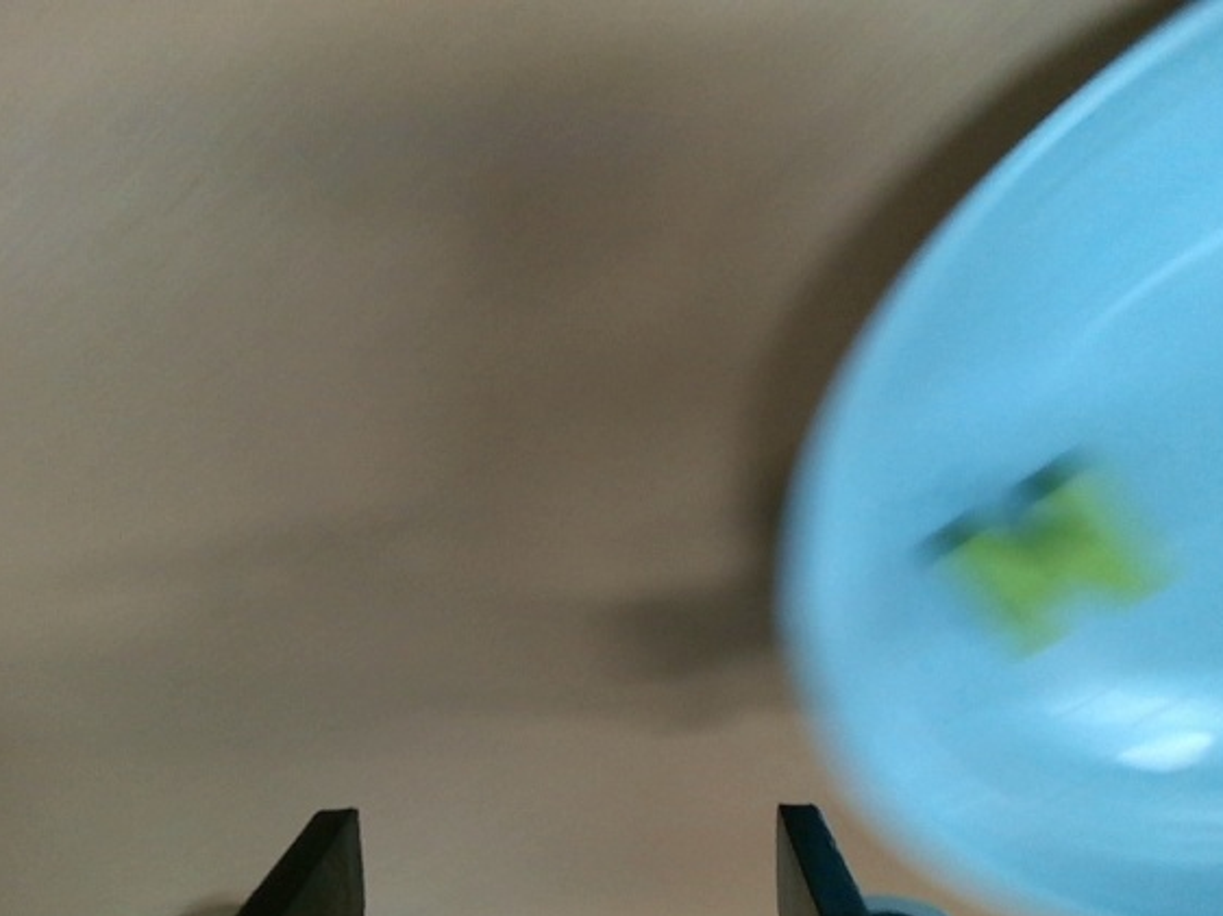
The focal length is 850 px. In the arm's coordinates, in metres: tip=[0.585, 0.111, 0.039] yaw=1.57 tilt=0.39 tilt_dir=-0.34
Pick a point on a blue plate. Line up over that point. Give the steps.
Blue plate: at (1141, 651)
Going straight down, the gripper lands at: (598, 702)
Error right in the image ≈ 0.112 m
Error up in the image ≈ 0.027 m
Image right, in the arm's axes = (cos(yaw), sin(yaw)) = (cos(1.57), sin(1.57)) = (0.001, 1.000)
Image up, in the arm's axes = (-sin(yaw), cos(yaw)) = (-1.000, 0.001)
Move = error right × image right + error up × image up = 0.112 × (0.001, 1.000) + 0.027 × (-1.000, 0.001) = (-0.027, 0.112) m
Target = tip + move = (0.585, 0.111) + (-0.027, 0.112) = (0.558, 0.223) m
Distance to move = √((-0.027)² + 0.112²) = 0.115 m
Lined up already (within 0.02 m)? 0.115 ≥ 0.02, so no
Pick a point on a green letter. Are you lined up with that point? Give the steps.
Green letter: at (1043, 560)
Going straight down, the gripper lands at: (598, 702)
Error right in the image ≈ 0.088 m
Error up in the image ≈ 0.048 m
Image right, in the arm's axes = (cos(yaw), sin(yaw)) = (cos(1.57), sin(1.57)) = (0.001, 1.000)
Image up, in the arm's axes = (-sin(yaw), cos(yaw)) = (-1.000, 0.001)
Move = error right × image right + error up × image up = 0.088 × (0.001, 1.000) + 0.048 × (-1.000, 0.001) = (-0.048, 0.088) m
Target = tip + move = (0.585, 0.111) + (-0.048, 0.088) = (0.537, 0.199) m
Distance to move = √((-0.048)² + 0.088²) = 0.100 m
Lined up (within 0.02 m)? 0.100 ≥ 0.02, so no
